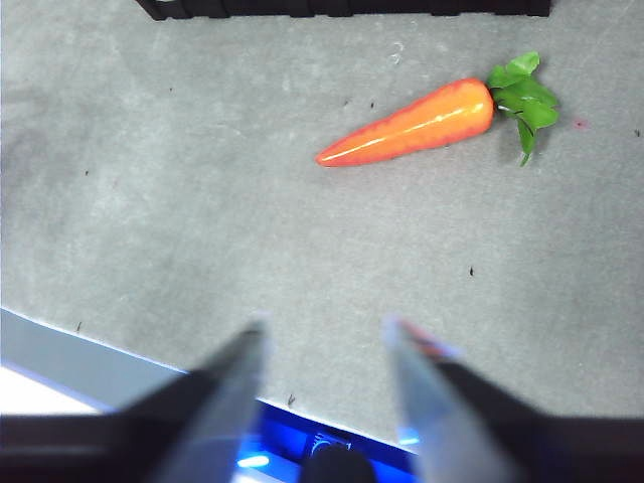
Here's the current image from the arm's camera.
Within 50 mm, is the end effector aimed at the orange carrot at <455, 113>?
No.
